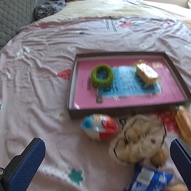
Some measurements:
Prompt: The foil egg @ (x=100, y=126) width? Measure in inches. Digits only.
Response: 2.4

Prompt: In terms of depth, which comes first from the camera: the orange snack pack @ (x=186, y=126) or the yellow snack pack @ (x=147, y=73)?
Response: orange snack pack

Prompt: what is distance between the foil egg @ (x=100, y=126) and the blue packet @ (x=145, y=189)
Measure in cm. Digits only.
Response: 13.7

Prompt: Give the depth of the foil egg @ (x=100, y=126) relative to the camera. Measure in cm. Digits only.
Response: 27.0

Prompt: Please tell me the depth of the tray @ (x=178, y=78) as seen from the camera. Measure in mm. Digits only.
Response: 405

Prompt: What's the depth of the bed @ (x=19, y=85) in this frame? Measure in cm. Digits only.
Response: 40.5

